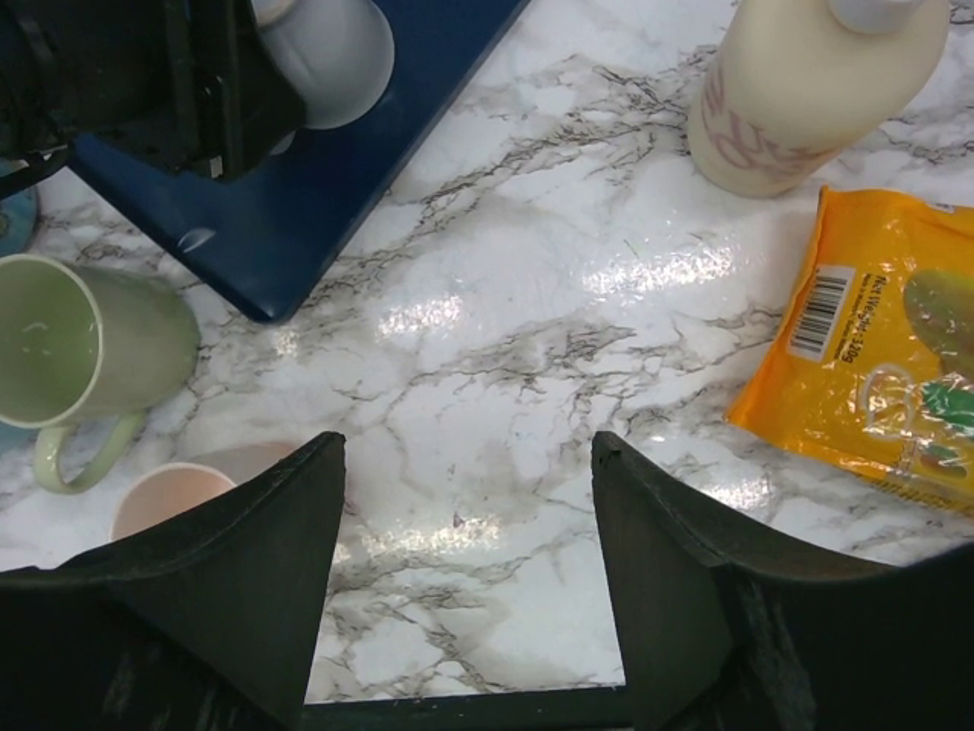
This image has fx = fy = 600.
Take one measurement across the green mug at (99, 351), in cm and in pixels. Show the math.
Real span: about 12.1 cm
Endpoints: (99, 268), (99, 478)
Apparent span = 478 - 268 = 210 px
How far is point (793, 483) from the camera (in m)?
0.339
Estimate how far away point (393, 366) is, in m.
0.366
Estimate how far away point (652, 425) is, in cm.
34.8
